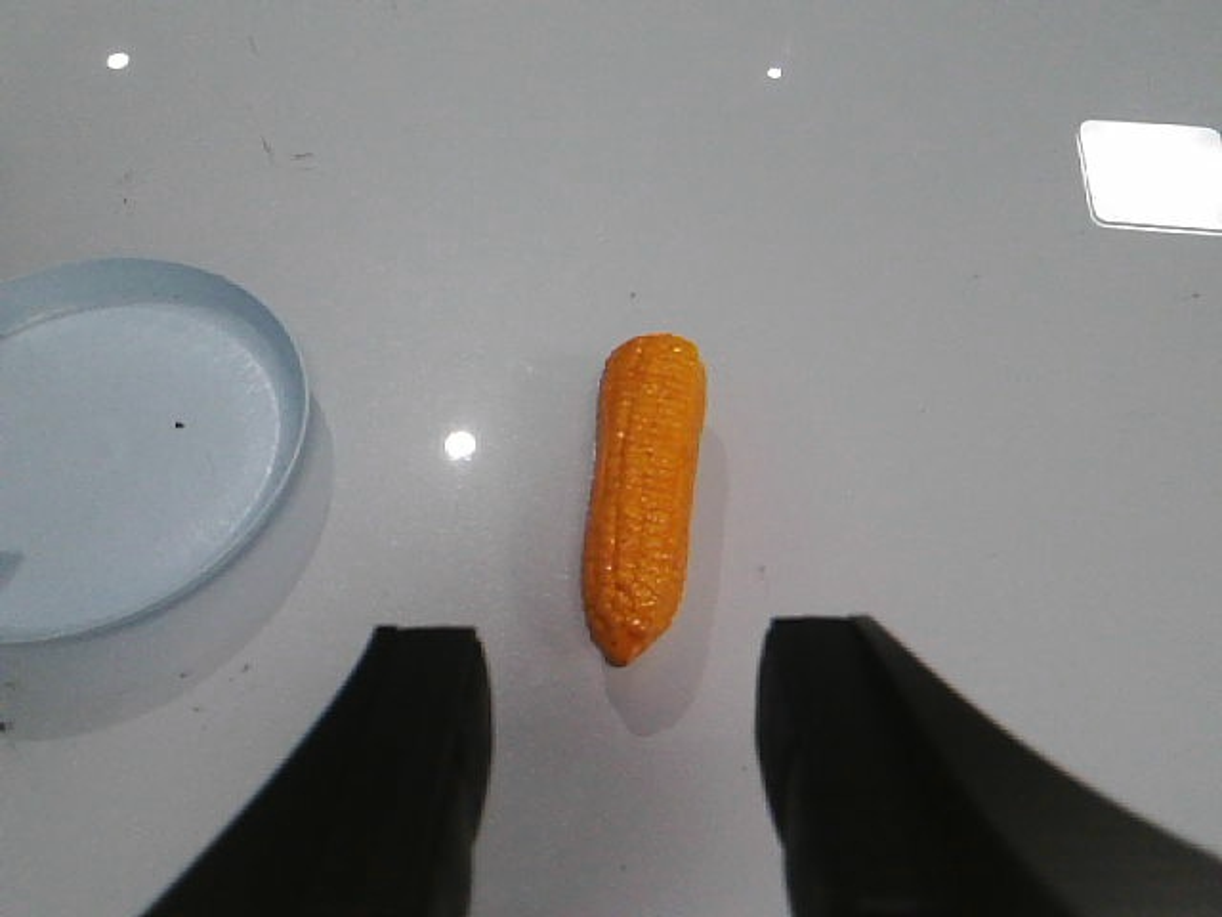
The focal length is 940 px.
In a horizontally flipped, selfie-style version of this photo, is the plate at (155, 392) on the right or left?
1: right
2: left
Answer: 1: right
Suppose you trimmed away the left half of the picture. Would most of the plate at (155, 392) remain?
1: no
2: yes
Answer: 1: no
